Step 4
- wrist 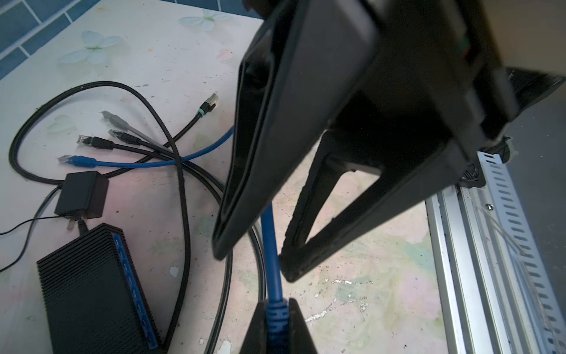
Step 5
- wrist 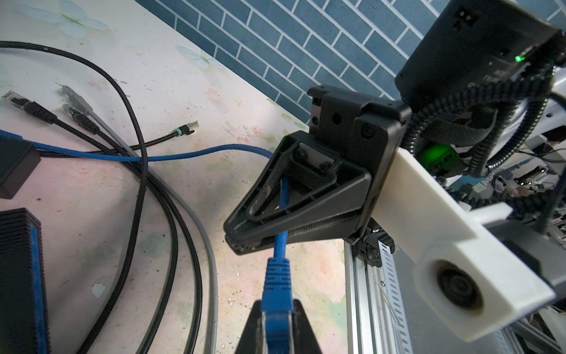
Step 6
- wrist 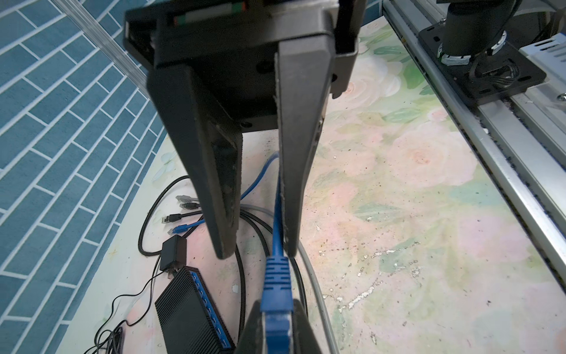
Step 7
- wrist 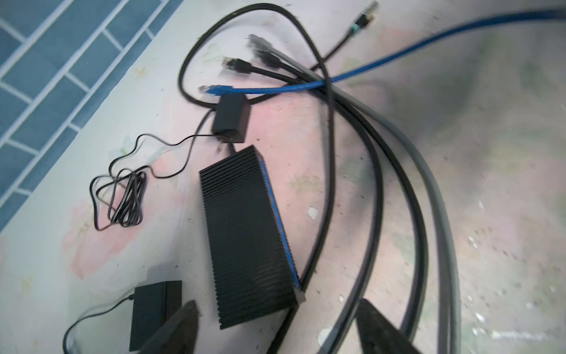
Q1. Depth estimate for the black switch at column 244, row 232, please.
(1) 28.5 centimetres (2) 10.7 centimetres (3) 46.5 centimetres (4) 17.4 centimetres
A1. (4)

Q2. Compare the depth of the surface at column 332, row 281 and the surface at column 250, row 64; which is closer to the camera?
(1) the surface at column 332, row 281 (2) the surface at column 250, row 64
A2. (1)

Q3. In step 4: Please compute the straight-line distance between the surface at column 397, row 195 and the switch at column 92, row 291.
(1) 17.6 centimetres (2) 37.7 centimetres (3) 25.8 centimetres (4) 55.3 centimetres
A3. (3)

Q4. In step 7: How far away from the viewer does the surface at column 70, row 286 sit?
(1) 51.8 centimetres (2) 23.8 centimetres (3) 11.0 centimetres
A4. (2)

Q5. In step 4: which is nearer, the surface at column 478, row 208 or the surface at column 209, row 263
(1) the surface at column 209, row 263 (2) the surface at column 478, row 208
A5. (1)

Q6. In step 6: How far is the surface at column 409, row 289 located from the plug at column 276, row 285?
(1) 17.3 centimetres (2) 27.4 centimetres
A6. (1)

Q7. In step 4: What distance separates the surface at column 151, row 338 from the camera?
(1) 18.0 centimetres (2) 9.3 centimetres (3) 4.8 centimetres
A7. (1)

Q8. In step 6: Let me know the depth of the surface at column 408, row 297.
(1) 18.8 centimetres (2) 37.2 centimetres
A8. (1)

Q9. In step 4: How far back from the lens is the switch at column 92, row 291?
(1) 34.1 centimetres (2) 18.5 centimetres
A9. (2)

